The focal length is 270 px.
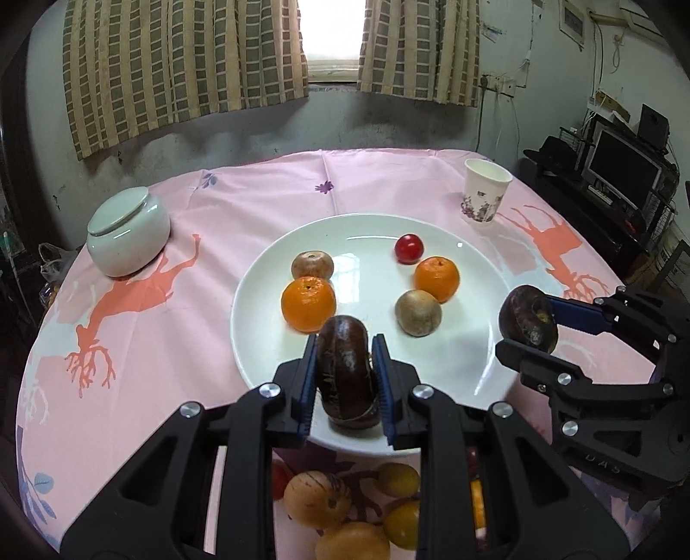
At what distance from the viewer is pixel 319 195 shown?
38.4 cm

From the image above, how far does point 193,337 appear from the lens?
214mm

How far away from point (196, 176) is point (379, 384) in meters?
0.515

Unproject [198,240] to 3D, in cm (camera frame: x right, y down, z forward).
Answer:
(-19.4, -4.4, 31.0)

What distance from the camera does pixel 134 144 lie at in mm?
664

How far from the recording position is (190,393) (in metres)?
0.177

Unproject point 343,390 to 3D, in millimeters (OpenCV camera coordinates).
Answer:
(0, 47, 98)

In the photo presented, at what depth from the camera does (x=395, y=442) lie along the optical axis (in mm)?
65

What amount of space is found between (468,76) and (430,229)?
2.663 ft

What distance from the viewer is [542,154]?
0.887 meters

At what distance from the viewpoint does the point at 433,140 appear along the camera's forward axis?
3.122 ft

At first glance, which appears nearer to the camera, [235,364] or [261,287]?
[235,364]

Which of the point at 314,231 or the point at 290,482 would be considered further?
the point at 314,231

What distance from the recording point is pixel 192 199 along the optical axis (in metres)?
0.387

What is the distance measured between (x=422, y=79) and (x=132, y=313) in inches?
36.08

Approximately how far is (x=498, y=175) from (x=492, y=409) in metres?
0.359

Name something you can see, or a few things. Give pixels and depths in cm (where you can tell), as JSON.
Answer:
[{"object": "red cherry tomato", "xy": [409, 249], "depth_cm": 27.3}, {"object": "white lidded jar", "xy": [128, 231], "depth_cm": 24.5}, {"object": "paper cup", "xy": [485, 190], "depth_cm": 30.2}, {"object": "dark brown water chestnut", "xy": [343, 366]}, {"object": "white plate", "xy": [375, 228], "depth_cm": 30.3}, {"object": "monitor", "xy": [621, 166]}]

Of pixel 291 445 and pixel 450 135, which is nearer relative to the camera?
pixel 291 445
